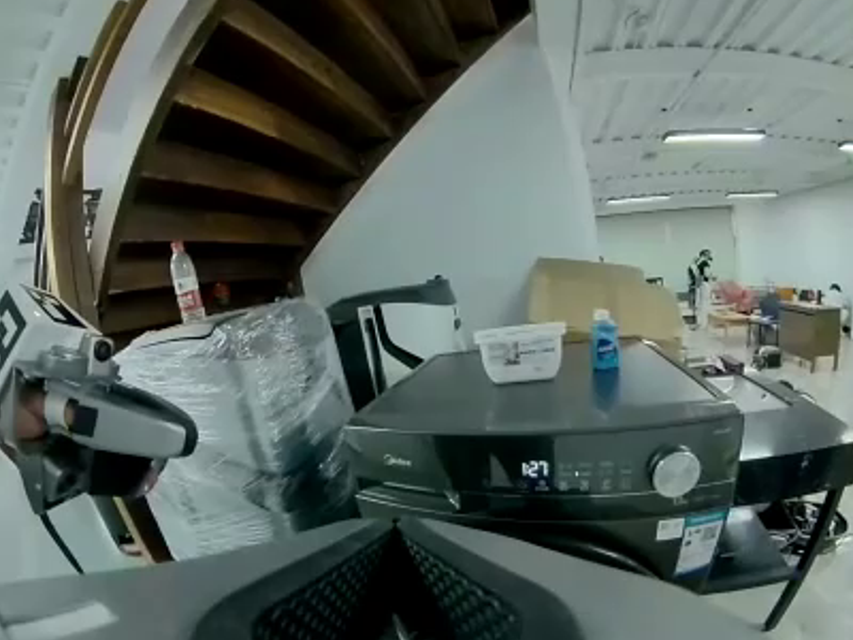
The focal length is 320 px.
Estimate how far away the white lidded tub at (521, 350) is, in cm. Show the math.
Real size ≈ 15.3 cm
Edges: (480, 357), (562, 350)
Apparent size = √((562 - 480)² + (357 - 350)²) = 82 px
Depth = focal length · real size / apparent size = 320 · 15.3 / 82 = 59.7 cm
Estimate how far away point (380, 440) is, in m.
0.495
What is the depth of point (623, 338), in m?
0.752
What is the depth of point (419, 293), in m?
1.387
